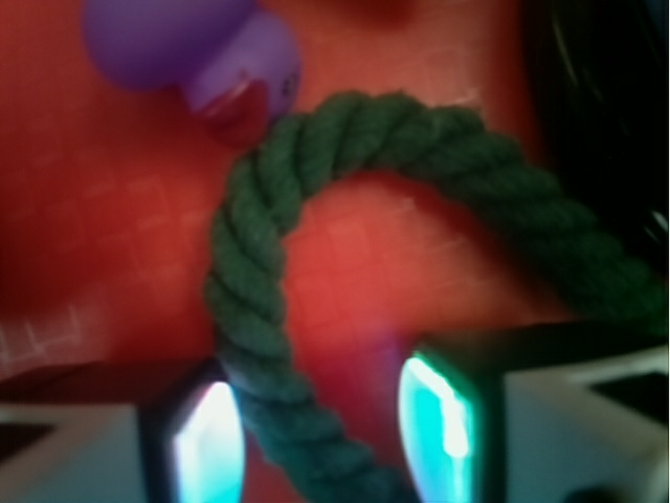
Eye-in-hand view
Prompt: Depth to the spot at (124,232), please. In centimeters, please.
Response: Looks like 6.1 centimeters.

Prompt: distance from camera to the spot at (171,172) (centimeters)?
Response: 6.0 centimeters or so.

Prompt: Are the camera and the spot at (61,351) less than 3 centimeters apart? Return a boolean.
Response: False

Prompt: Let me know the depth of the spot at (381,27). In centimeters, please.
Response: Looks like 6.1 centimeters.

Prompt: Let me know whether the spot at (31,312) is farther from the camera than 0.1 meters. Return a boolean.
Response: False

